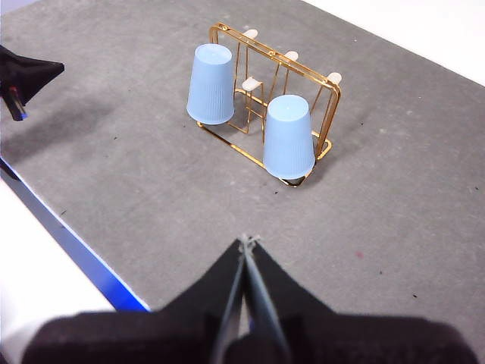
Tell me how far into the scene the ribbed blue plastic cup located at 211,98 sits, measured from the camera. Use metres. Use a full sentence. The distance between the lens and the ribbed blue plastic cup located at 211,98 is 0.519 metres.
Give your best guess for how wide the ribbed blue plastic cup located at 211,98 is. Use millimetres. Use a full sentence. The estimated width of the ribbed blue plastic cup located at 211,98 is 65 millimetres.
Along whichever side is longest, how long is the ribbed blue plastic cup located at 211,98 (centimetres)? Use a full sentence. Based on the photo, the length of the ribbed blue plastic cup located at 211,98 is estimated at 11.9 centimetres.
